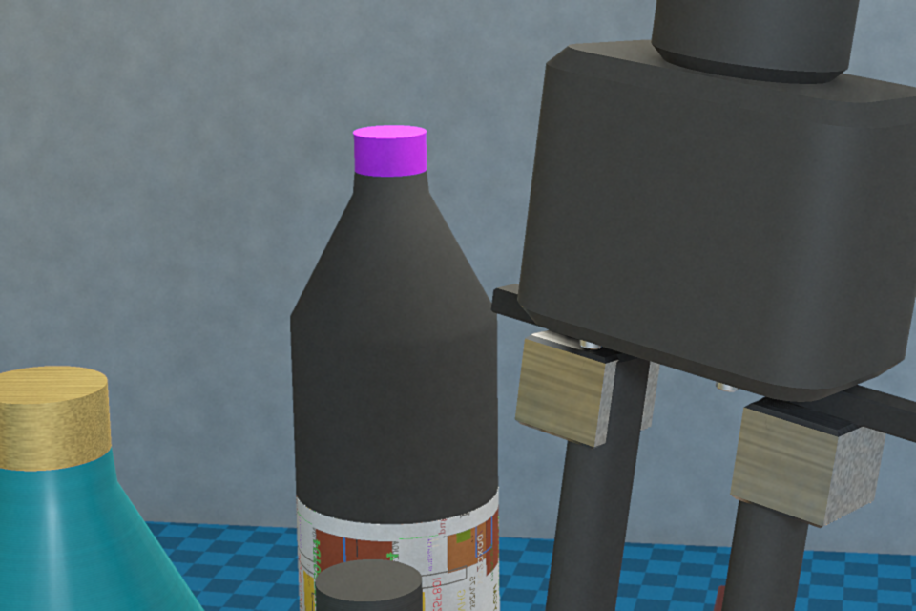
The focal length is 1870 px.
Is the distance from the camera to the spot at pixel [695, 0] smaller than the distance from the camera to the spot at pixel [170, 159]?
yes

Is the distance from the camera to the bottle located at [397, 390] smaller than the distance from the camera to the spot at pixel [438, 141]?
yes

Is the distance from the camera to the spot at pixel [570, 599] smaller than the distance from the camera to the spot at pixel [30, 6]?
yes

Would the spot at pixel [150, 443] be more than 240 centimetres from the camera in this shot?
yes

Distance from camera to the spot at pixel [912, 37]: does it exceed 600 centimetres?
no

